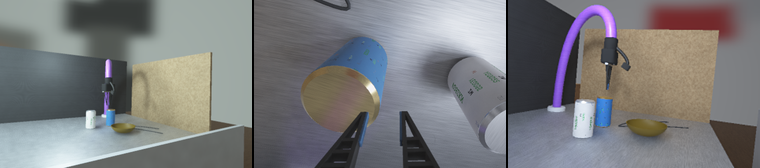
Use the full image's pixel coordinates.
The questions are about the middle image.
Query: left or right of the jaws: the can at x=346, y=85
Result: left
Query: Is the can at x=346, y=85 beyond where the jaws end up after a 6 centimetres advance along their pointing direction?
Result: nope
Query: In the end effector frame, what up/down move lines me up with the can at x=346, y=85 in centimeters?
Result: 0.2 up
